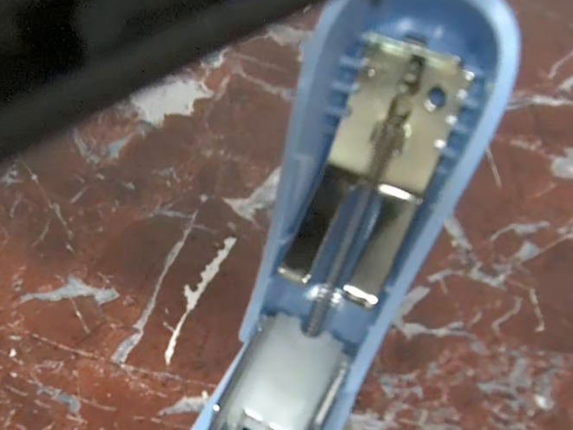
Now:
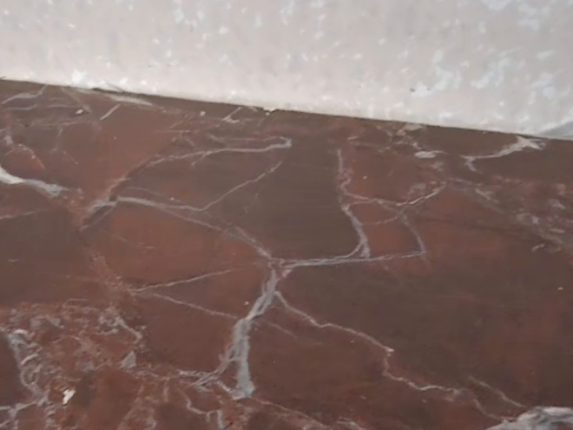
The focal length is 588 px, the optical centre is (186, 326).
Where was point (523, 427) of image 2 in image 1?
out of view
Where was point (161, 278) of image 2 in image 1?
out of view
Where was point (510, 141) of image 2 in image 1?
out of view
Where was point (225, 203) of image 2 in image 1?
out of view
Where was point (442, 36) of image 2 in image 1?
out of view
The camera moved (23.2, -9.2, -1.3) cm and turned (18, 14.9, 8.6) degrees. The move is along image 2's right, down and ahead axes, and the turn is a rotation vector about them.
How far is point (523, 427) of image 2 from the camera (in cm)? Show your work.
Same point in image 1: out of view, so can't triangulate
Depth ≈ 23.1 cm
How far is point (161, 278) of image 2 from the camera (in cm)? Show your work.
Same point in image 1: out of view, so can't triangulate
Depth ≈ 28.2 cm
